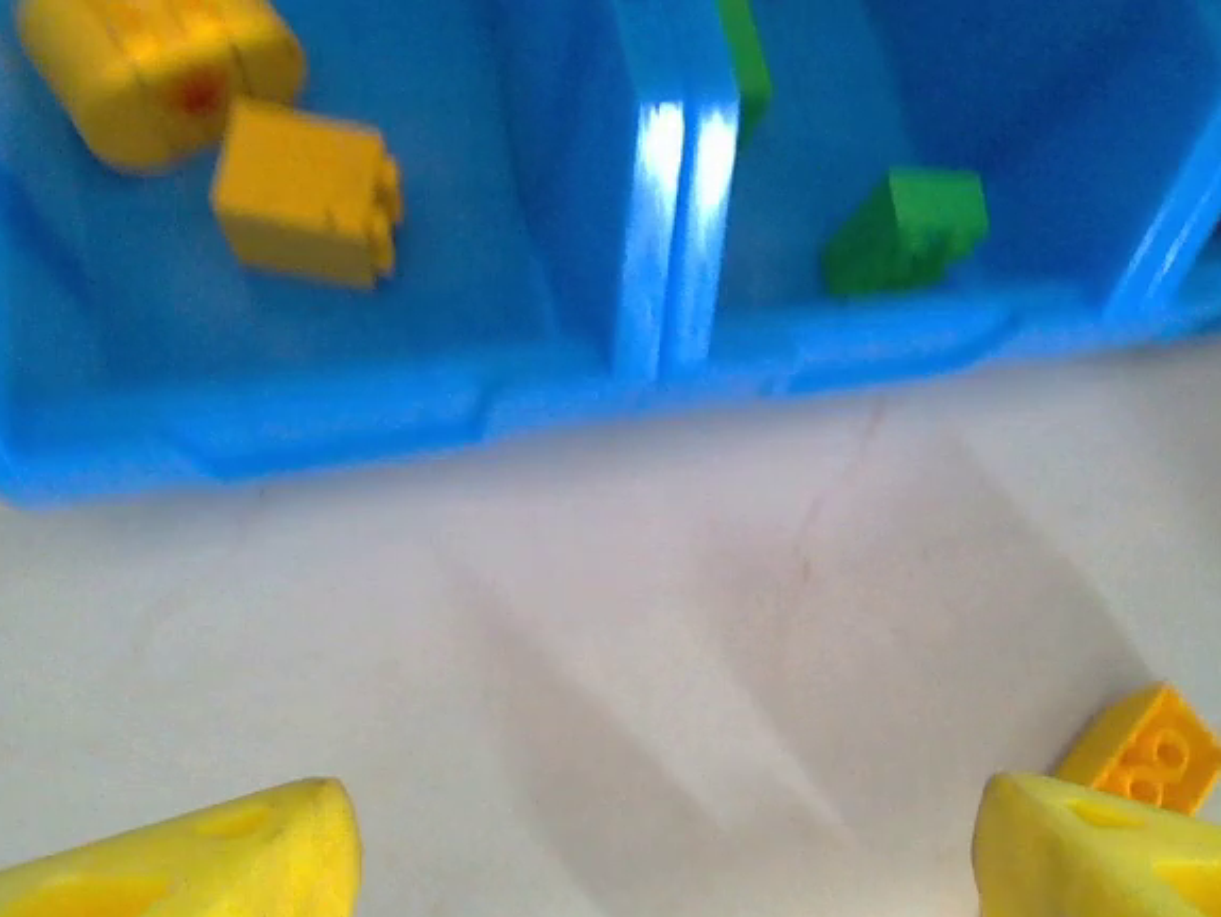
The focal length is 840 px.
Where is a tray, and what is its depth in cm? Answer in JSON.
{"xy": [398, 407], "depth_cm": 19.4}
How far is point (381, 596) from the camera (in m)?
0.23
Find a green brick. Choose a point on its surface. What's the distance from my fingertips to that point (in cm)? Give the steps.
Where the fingertips would meet: at (665, 820), depth ~ 9.4 cm
Green brick: at (905, 232), depth ~ 24.7 cm
Ahead = object depth - fingertip depth = 24.7 - 9.4 = 15.3 cm
Right of the fingertips ~ 7.3 cm
Down from the fingertips ~ -11.7 cm
Total distance = sqrt(ahead**2 + right**2 + down**2) = sqrt(15.3**2 + 7.3**2 + (-11.7)**2) = 20.6 cm
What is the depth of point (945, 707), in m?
0.27
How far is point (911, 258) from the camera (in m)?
0.26
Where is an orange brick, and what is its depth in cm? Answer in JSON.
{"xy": [1145, 749], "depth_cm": 26.0}
